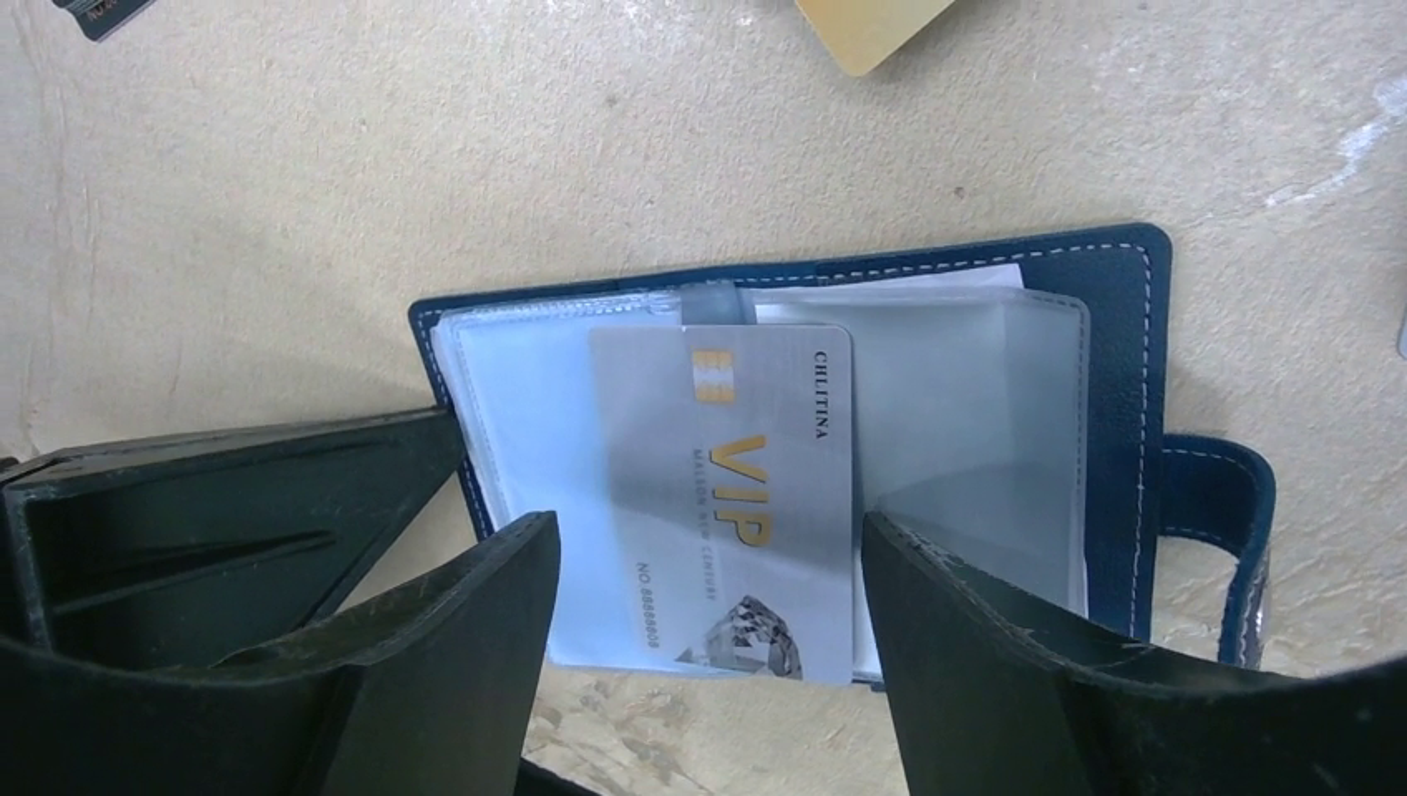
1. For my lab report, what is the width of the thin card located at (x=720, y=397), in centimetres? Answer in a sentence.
To grasp the thin card located at (x=720, y=397), the gripper must open about 5.4 cm.
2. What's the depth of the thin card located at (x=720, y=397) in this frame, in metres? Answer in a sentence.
Seen from the camera, the thin card located at (x=720, y=397) lies at a depth of 0.148 m.
